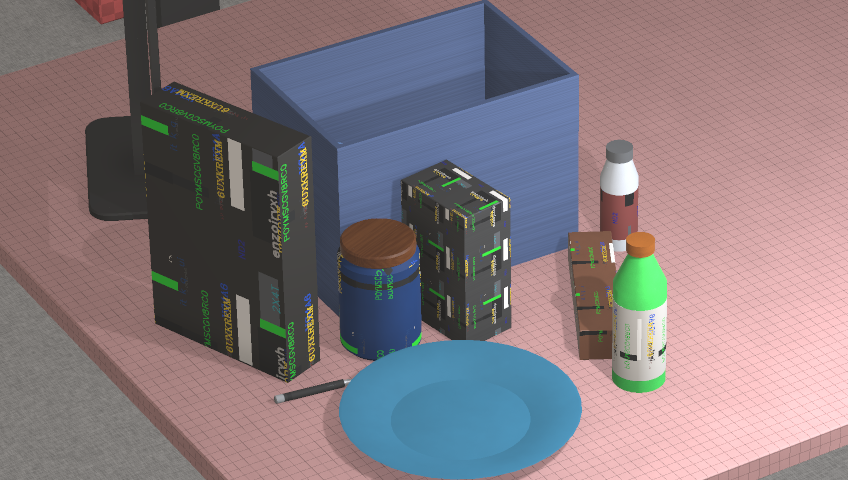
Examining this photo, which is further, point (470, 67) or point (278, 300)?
point (470, 67)

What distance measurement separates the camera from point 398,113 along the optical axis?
172.39 inches

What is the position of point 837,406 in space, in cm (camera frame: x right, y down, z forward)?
(43.4, 17.5, 406.9)

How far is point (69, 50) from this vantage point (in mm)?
6507

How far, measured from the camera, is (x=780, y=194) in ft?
14.522

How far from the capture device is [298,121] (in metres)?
4.175

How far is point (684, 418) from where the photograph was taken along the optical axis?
13.307ft

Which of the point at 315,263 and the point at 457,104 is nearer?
the point at 315,263

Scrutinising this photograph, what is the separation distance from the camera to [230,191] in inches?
159.23

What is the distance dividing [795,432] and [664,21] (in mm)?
881

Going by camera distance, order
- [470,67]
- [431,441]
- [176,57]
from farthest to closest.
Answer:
[176,57] > [470,67] > [431,441]

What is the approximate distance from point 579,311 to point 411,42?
0.392 meters

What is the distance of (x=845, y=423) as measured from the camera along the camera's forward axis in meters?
4.044

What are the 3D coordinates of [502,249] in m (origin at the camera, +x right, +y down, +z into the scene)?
(0.084, 0.010, 4.141)

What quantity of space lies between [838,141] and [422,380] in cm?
68.8

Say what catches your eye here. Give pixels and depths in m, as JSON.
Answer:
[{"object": "bottle", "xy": [639, 318], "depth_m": 4.046}, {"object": "plate", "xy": [460, 409], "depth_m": 4.070}]

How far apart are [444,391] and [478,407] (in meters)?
0.047

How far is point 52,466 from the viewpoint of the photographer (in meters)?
5.500
